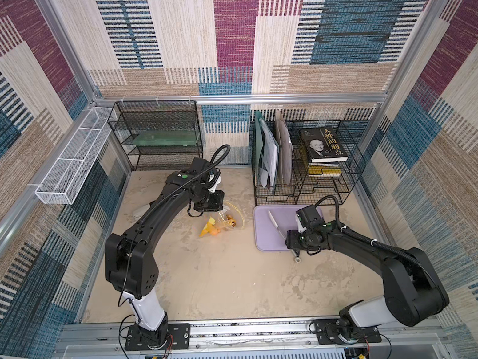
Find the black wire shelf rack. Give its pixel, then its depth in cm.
(152, 132), 108.4 cm
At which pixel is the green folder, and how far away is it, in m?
(258, 122), 1.007 m
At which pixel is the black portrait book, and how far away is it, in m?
(321, 145), 0.996 m
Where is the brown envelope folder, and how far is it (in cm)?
(284, 128), 94.2 cm
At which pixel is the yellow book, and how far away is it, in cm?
(320, 169), 92.2 cm
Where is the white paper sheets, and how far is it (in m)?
(272, 153), 0.903 m
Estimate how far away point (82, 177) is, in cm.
74.1
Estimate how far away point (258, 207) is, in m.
1.064
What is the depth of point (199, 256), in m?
0.928
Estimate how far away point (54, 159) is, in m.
0.721
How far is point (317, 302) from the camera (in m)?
0.818
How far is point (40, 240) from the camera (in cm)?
69.0
